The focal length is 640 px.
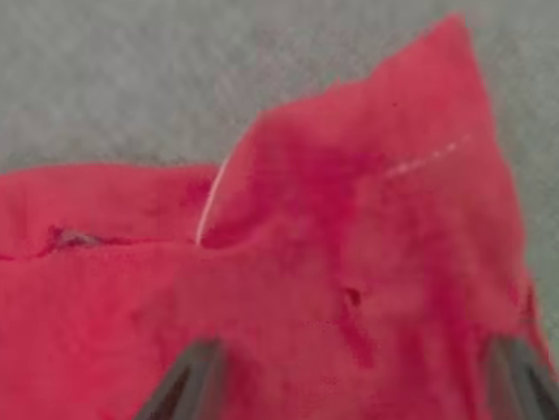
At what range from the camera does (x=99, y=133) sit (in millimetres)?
123

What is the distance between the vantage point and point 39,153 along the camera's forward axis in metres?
0.123

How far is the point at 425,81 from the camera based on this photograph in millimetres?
107

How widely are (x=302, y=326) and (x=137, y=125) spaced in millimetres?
48

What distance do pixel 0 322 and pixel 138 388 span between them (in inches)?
1.07

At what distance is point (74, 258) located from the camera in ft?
0.369

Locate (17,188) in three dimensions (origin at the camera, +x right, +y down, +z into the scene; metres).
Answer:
(-0.045, -0.004, 0.116)

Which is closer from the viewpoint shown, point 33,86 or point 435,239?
point 435,239

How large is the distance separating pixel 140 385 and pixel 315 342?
0.031 m

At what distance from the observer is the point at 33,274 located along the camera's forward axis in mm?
114

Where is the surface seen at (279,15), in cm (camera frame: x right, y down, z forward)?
(0.0, -3.6, 12.2)

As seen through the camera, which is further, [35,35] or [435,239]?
[35,35]

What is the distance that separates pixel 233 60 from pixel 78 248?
44 millimetres

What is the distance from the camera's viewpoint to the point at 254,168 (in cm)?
10.9

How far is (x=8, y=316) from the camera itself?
0.376 ft

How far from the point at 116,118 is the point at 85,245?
2.5 cm

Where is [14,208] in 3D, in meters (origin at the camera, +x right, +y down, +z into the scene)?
(-0.045, 0.000, 0.115)

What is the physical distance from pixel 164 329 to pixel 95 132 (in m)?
0.039

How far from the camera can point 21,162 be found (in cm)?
12.4

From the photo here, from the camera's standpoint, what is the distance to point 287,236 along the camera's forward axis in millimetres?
108
